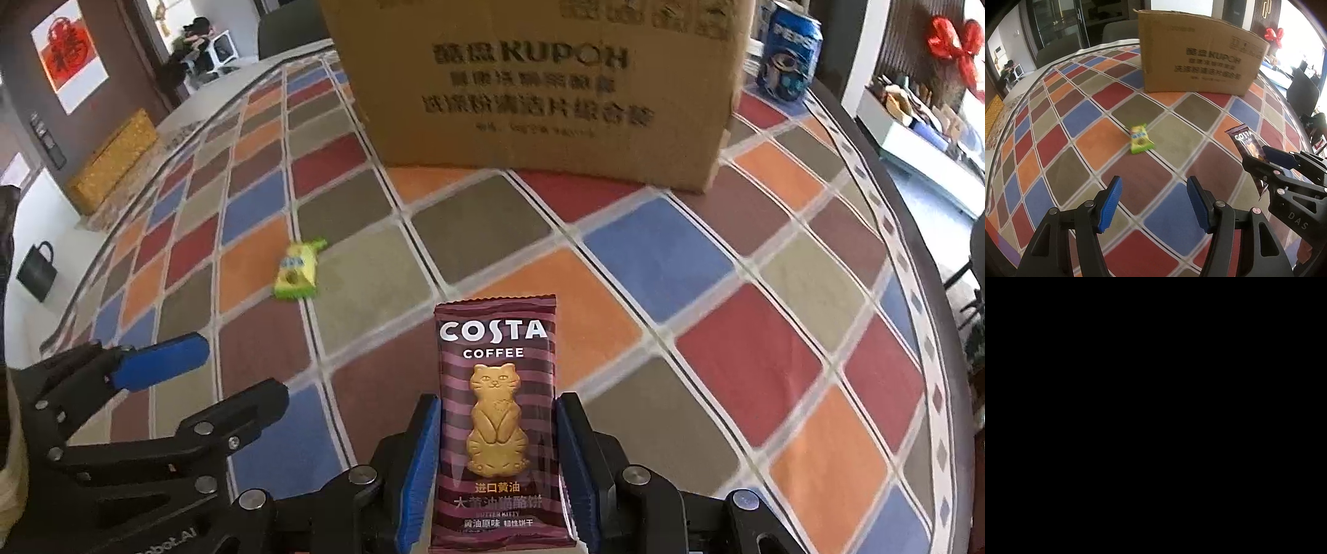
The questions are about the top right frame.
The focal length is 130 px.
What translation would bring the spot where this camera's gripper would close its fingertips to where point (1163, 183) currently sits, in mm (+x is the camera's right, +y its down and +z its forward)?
(10, 11, 20)

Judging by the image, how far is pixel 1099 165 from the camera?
0.162 metres

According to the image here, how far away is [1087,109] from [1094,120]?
0.041 m

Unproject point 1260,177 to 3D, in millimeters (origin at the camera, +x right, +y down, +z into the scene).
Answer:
(105, 32, 95)

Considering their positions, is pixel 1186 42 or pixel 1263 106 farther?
pixel 1263 106

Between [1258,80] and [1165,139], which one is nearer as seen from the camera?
[1165,139]

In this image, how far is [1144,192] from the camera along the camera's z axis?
0.145 m

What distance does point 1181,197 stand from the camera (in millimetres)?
141

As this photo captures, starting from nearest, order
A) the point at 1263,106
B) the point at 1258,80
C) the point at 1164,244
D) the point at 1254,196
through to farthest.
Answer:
the point at 1164,244 → the point at 1254,196 → the point at 1263,106 → the point at 1258,80

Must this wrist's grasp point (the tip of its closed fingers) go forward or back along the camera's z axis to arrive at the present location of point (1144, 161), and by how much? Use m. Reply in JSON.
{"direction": "forward", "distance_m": 0.034}

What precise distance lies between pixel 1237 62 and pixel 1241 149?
6.30 inches

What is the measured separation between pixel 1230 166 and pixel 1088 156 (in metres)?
0.200

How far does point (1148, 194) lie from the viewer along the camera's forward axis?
14.4 centimetres

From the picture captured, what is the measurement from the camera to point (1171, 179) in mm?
152

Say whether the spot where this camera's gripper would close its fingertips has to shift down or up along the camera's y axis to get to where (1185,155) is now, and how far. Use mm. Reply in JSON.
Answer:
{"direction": "up", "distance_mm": 21}

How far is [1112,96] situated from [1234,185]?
10.01 inches

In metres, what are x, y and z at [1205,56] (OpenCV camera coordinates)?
(0.081, -0.140, 0.162)

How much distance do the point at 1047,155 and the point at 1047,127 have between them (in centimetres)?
6.9

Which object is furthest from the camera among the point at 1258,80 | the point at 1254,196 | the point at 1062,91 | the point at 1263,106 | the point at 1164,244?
the point at 1258,80

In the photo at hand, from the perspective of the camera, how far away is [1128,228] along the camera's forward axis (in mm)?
123

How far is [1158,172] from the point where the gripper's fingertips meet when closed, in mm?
27

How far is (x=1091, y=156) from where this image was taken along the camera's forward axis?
16.9 cm

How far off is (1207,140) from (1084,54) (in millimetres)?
606

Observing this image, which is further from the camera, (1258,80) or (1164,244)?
(1258,80)

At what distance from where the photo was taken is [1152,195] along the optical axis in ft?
0.469

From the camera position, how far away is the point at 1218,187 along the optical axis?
145 mm

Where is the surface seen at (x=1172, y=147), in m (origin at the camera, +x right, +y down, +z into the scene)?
(0.024, 0.004, 0.174)
